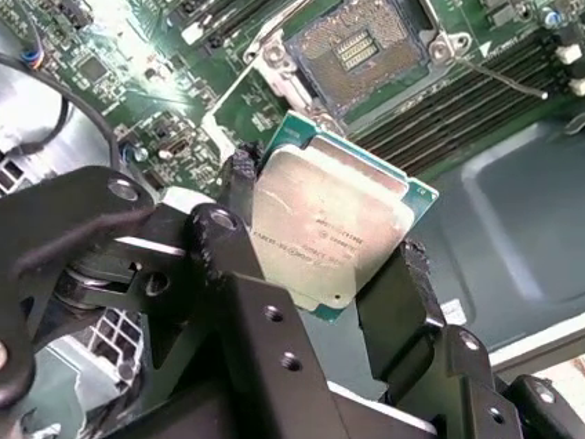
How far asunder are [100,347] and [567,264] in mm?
250

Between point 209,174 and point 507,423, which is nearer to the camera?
point 507,423

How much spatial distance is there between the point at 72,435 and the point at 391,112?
9.48 inches

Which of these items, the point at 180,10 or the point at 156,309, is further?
the point at 180,10

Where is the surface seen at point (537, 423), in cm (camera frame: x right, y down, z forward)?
(4.8, 4.0, 10.5)

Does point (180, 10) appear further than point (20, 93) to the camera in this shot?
No

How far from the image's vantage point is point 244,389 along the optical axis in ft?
0.239

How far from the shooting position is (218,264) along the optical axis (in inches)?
3.86

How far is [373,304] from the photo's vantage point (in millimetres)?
150

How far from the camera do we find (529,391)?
4.36 inches

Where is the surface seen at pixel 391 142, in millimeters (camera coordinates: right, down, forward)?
(56, -43, 317)

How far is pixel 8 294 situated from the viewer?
6.9cm

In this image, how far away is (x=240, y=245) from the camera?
10.8cm

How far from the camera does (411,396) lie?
0.375 feet

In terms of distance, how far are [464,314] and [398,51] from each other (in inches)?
5.51

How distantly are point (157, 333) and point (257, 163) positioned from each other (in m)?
0.054

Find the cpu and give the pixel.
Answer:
(331,232)

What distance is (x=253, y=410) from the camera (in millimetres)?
69
